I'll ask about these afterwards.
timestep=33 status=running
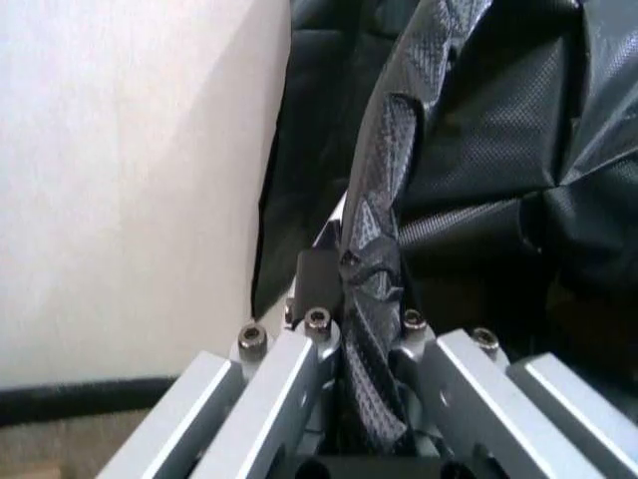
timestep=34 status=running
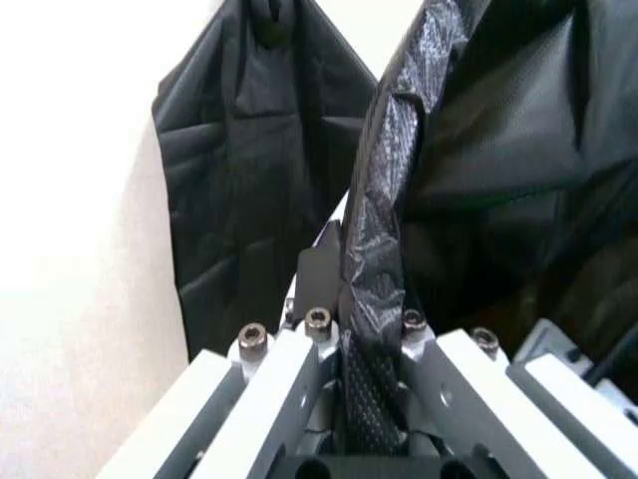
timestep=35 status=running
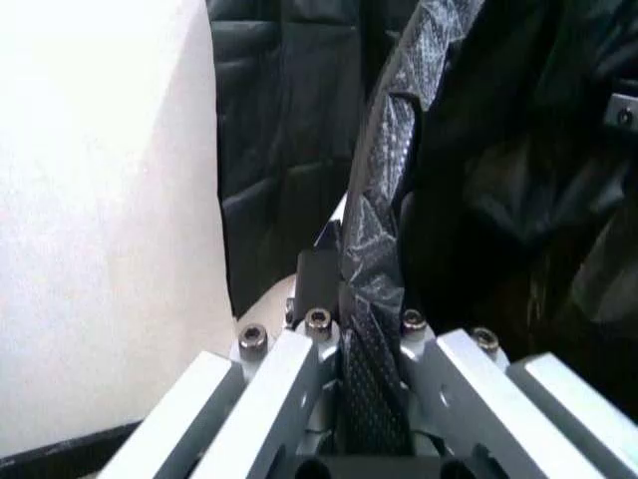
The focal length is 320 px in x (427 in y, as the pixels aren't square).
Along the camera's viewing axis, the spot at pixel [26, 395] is 16 in out.
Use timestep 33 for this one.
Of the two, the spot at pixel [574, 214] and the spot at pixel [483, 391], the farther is the spot at pixel [574, 214].
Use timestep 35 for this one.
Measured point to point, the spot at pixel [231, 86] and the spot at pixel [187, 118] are 4 in apart.
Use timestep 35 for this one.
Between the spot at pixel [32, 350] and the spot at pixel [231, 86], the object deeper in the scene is the spot at pixel [32, 350].
